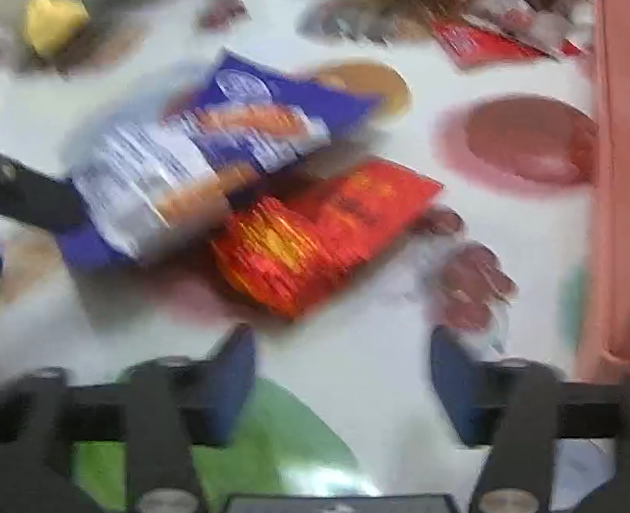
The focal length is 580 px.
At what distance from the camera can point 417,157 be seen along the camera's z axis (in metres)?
0.29

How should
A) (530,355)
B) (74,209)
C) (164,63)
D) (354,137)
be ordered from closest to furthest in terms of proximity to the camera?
(74,209)
(530,355)
(354,137)
(164,63)

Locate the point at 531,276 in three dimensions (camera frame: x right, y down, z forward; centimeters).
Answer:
(9.2, 1.0, 23.7)

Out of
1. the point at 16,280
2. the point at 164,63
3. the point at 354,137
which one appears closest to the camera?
the point at 16,280

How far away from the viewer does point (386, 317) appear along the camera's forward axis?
0.22 m

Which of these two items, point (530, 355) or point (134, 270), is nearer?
point (530, 355)

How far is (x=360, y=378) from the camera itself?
0.674ft

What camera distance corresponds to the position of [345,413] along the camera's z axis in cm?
19.5

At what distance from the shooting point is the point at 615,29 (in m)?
0.28

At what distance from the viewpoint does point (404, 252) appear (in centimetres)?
24.8

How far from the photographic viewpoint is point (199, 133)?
0.853 ft

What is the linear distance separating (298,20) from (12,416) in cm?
37.5

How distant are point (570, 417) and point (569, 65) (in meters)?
0.34

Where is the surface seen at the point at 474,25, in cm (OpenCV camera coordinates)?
(11.2, -16.1, 37.5)

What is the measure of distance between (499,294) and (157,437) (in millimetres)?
184

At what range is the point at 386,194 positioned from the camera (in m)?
0.25

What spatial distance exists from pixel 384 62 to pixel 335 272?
7.25 inches

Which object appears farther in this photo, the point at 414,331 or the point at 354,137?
the point at 354,137

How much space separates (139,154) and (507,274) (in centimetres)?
16.5

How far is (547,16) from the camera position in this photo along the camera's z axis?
36.4 centimetres

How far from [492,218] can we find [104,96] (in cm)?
24.9

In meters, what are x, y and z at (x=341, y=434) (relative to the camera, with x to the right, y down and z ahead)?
(0.008, 0.060, 0.189)

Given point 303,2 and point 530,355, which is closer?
point 530,355
